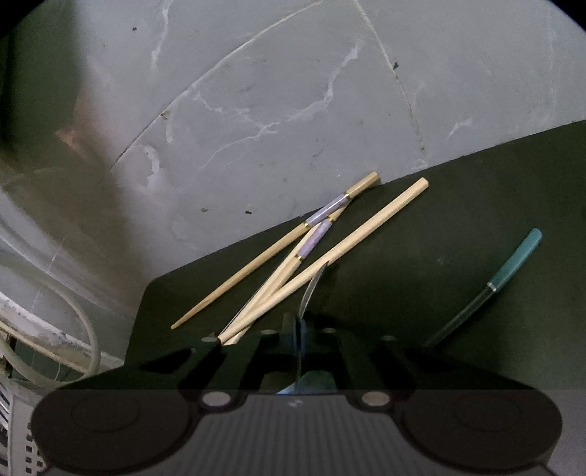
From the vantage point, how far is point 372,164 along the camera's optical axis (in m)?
0.19

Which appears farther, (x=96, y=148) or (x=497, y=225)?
(x=96, y=148)

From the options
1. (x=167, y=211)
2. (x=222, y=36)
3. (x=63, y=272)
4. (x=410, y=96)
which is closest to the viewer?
(x=222, y=36)

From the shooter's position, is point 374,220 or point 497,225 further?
point 374,220

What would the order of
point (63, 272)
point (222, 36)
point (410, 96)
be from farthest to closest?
point (63, 272), point (410, 96), point (222, 36)

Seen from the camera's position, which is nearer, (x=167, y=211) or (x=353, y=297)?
(x=353, y=297)

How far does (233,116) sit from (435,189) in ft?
0.48

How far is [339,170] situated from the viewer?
0.20m

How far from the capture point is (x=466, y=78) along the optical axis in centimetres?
12.2

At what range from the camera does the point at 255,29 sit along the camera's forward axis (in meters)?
0.11

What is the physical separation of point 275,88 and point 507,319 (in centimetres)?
18.5

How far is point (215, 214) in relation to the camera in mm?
238

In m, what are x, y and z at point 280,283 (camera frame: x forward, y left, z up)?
(0.196, 0.011, -0.023)

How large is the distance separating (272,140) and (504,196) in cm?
16.1

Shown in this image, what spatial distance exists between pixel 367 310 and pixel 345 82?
139 mm

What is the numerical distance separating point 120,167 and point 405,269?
0.24m

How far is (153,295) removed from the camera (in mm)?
318

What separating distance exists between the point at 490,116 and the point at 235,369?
21.5cm

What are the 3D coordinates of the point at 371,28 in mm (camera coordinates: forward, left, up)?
(110, -42, 126)

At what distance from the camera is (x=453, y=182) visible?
16.3cm

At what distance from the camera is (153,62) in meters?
0.12

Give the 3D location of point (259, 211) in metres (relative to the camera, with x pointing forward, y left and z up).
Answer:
(0.234, 0.032, 0.035)

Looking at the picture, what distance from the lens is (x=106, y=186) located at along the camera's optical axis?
8.19 inches
